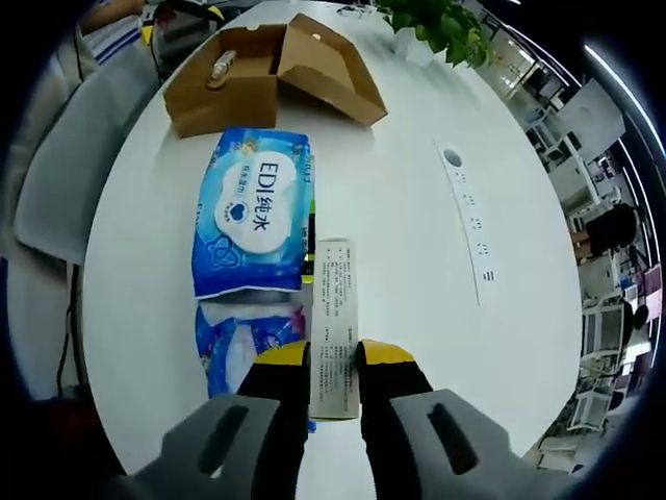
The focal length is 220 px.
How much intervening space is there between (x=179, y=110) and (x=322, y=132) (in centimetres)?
20.8

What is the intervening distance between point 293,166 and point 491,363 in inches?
14.56

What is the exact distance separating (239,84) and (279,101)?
0.117 meters

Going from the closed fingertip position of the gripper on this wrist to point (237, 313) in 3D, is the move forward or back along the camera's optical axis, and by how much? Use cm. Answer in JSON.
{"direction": "forward", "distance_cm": 2.9}

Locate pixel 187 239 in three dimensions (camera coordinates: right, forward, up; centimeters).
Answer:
(-16.1, 20.4, 0.8)

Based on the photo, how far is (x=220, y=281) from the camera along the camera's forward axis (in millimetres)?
165

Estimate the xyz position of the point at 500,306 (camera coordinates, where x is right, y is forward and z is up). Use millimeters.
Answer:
(253, 254, -92)

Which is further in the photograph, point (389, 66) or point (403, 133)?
point (389, 66)

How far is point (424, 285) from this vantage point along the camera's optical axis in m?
0.240

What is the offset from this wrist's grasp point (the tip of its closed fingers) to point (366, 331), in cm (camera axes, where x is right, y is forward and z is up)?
(2.3, 8.4, -3.2)

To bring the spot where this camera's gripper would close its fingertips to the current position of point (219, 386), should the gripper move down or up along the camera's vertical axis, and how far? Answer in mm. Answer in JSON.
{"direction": "down", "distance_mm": 47}

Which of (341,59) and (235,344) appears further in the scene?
(341,59)

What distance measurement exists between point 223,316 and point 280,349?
0.292 feet

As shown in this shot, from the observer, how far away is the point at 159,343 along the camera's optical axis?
16.2 centimetres

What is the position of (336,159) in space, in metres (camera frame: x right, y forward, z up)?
(0.004, 0.272, 0.113)

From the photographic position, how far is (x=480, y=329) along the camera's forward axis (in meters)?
0.236

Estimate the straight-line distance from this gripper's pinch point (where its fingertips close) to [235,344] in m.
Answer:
0.084

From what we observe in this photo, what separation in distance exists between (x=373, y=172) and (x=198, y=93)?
0.833 ft

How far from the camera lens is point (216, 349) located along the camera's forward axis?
138 millimetres

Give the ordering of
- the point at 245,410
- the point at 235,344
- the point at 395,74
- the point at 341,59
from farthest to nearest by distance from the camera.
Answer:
1. the point at 395,74
2. the point at 341,59
3. the point at 235,344
4. the point at 245,410

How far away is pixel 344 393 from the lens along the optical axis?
3.80 inches

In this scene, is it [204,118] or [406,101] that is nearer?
[204,118]

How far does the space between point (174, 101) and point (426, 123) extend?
42.0cm

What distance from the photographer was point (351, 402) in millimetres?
93

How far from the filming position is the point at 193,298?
18.8 cm

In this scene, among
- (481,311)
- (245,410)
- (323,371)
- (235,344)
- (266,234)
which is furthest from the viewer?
(481,311)

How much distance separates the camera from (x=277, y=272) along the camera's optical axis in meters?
0.176
